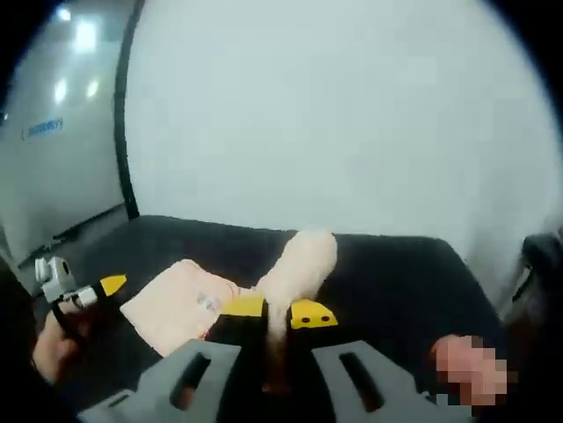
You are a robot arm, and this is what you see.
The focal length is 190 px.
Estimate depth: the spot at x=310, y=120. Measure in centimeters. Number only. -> 42.3
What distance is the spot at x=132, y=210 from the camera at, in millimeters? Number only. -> 719
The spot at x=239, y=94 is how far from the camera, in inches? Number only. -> 17.3
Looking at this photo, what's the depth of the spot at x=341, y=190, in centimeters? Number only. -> 46.9
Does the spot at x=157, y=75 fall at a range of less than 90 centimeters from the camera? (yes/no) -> yes
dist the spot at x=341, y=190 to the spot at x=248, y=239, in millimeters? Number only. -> 279
